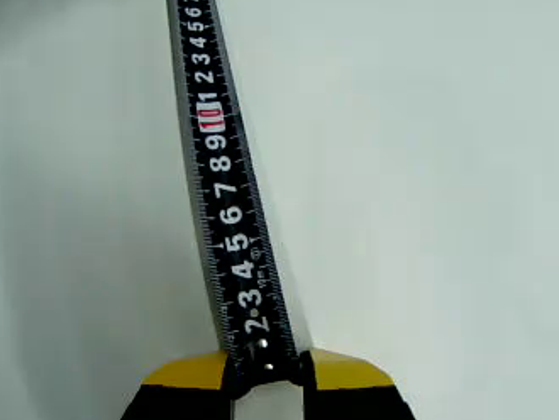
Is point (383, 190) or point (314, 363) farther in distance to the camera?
point (383, 190)

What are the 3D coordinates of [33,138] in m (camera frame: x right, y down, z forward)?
(-0.117, -0.033, 0.140)

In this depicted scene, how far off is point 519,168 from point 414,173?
0.198 ft

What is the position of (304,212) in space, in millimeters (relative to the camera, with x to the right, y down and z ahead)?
(9, 1, 138)

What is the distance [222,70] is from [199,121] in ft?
0.089

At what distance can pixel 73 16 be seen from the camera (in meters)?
0.154

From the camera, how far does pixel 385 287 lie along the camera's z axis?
134 mm

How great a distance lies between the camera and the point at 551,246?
5.48 inches

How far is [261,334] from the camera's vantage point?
0.115 meters

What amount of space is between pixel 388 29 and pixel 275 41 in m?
0.058

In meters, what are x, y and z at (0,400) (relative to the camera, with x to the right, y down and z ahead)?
(-0.130, 0.095, 0.115)

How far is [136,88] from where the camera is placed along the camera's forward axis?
146mm

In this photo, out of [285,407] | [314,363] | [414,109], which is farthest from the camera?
[414,109]

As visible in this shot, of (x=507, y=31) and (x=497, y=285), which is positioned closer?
(x=497, y=285)

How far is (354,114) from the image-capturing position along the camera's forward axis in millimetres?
147

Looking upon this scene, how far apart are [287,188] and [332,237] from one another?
0.026m

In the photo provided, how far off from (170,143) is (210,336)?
79 mm

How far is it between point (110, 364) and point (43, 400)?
0.044 m

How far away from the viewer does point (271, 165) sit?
141 millimetres

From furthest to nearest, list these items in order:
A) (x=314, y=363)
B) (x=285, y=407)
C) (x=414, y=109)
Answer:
(x=414, y=109) → (x=285, y=407) → (x=314, y=363)

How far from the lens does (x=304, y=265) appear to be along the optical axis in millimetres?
134

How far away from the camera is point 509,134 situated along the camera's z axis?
5.86 inches
